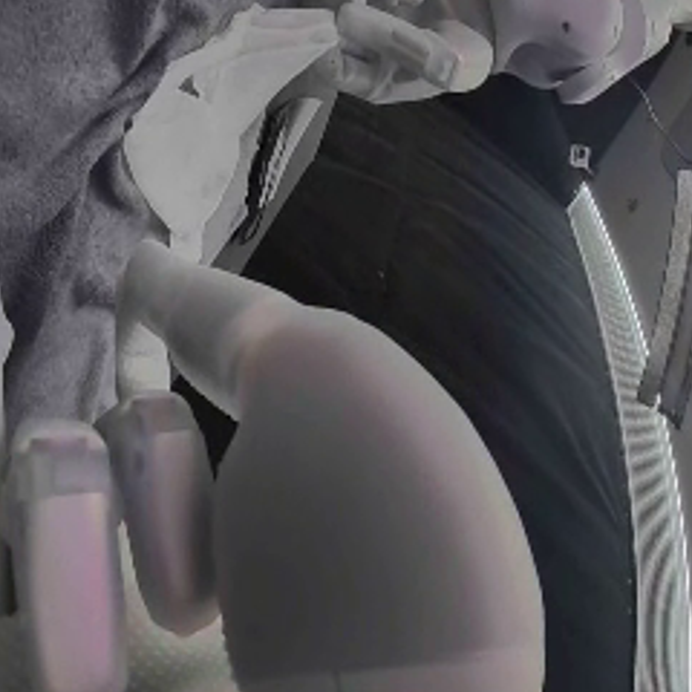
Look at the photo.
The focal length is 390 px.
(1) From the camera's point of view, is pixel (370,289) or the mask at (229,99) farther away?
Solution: pixel (370,289)
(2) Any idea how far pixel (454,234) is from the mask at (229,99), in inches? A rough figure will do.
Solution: 56 inches
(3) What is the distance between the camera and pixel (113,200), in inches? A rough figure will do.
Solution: 6 inches
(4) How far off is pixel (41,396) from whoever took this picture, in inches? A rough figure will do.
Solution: 6 inches
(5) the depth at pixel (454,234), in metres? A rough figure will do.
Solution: 1.53 metres
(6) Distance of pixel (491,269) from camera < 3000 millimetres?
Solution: yes
